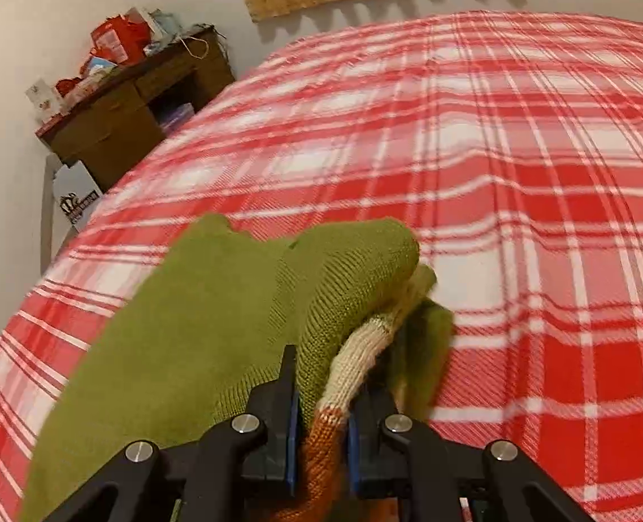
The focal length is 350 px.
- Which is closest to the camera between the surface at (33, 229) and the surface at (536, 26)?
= surface at (536, 26)
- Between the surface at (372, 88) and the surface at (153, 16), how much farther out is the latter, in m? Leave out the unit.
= 1.11
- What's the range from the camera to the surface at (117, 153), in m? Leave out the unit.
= 1.28
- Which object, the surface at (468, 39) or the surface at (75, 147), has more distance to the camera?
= surface at (75, 147)
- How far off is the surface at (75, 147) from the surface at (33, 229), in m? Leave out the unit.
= 0.47
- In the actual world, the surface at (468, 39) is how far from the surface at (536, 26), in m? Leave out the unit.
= 0.22
